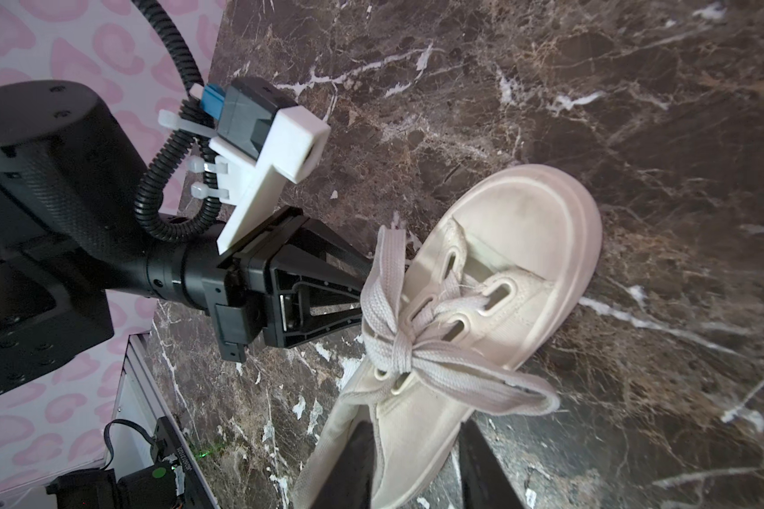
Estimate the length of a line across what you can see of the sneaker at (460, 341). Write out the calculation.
True size ≈ 19.3 cm
Edges: (409, 499), (519, 166)
Size in pixels = √((519 − 409)² + (499 − 166)²) = 351 px
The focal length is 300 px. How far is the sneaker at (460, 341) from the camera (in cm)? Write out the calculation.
Depth = focal length × true size ÷ size in pixels = 300 × 19.3 ÷ 351 = 16.5 cm
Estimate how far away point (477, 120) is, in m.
0.23
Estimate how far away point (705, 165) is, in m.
0.16
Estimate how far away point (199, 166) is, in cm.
17.0
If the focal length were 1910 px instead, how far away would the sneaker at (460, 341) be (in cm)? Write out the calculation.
Depth = focal length × true size ÷ size in pixels = 1910 × 19.3 ÷ 351 = 105.0 cm
